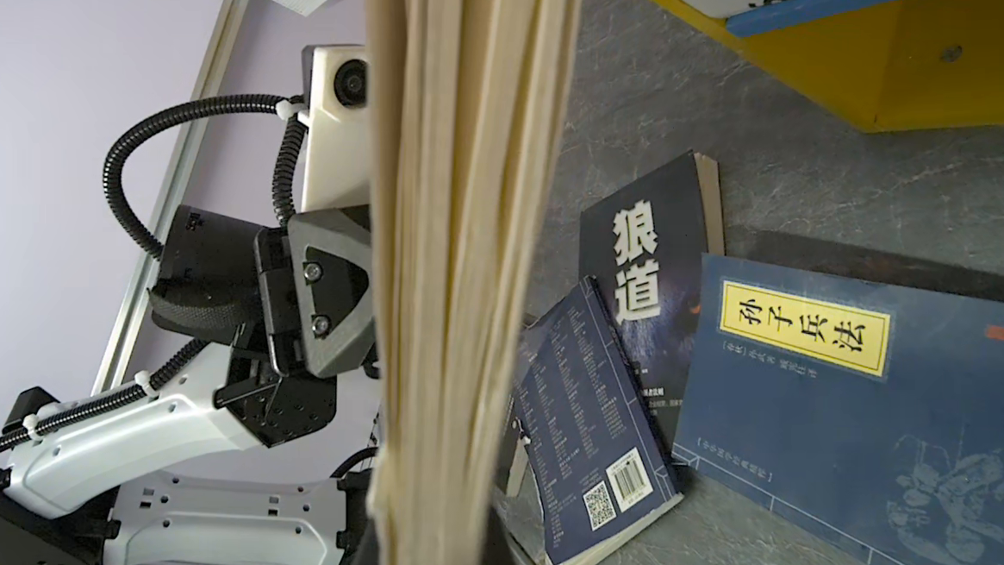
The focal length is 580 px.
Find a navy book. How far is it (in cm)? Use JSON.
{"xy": [911, 417], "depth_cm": 28.3}
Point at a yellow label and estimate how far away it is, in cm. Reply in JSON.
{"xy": [842, 335], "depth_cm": 31.4}
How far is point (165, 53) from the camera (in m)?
0.748
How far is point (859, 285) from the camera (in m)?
0.309
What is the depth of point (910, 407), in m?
0.284
